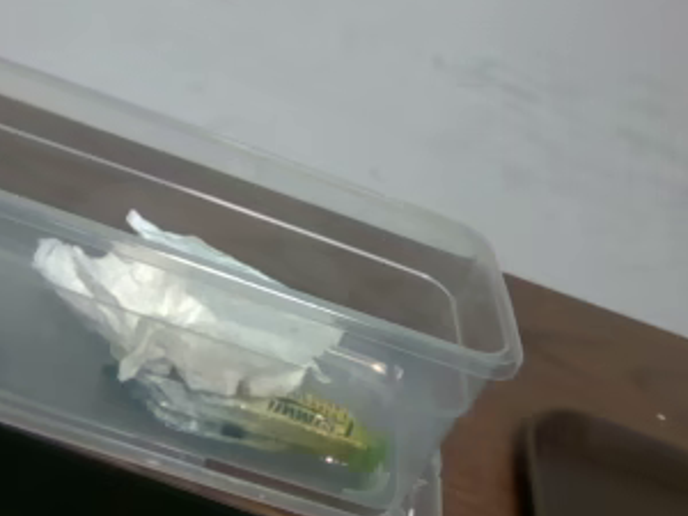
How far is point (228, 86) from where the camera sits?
0.586 meters

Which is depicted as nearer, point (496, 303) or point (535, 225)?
point (496, 303)

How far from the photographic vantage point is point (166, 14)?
566 millimetres

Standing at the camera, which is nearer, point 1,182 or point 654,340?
point 1,182

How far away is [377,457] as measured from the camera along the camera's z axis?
0.330m

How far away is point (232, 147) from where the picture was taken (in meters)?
0.388

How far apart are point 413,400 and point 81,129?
0.726ft

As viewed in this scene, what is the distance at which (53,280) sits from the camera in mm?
279

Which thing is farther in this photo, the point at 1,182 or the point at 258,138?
the point at 258,138

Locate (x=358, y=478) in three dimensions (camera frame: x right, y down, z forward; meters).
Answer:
(0.006, 0.101, 0.335)

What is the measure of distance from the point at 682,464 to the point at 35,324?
381 millimetres

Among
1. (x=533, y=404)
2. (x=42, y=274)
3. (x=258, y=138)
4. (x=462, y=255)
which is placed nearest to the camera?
(x=42, y=274)

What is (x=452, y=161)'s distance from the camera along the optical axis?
60.4cm

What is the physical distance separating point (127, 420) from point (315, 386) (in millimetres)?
85

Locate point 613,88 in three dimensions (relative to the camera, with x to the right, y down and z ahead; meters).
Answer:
(0.201, -0.126, 0.576)

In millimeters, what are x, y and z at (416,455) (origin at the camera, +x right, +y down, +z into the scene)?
(32, 88, 328)

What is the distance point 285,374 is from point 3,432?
0.108 meters

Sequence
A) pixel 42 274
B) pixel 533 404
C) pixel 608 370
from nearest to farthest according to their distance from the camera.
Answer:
pixel 42 274
pixel 533 404
pixel 608 370

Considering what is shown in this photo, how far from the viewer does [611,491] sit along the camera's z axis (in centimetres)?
41.3

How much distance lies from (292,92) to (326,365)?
1.108ft

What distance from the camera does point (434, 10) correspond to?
55.8 cm

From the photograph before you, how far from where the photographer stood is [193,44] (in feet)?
1.887

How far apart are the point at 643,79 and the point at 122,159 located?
391 mm
